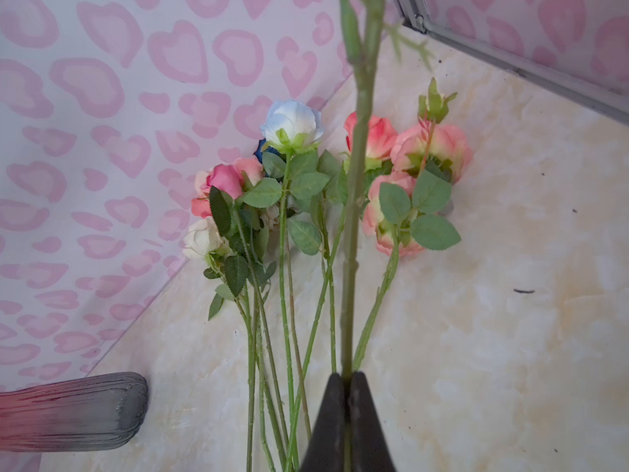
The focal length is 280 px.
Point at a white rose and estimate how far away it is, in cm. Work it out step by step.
Location: (293, 118)
Endpoints: (267, 115), (316, 140)
Span in pixels = sqrt((316 - 267)^2 + (140 - 115)^2) = 55 px
Real span: about 6.9 cm
Depth = focal length * real span / span in pixels = 280 * 6.9 / 55 = 35.1 cm
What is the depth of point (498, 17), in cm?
34.5
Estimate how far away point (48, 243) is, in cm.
46.1
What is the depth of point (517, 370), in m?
0.211
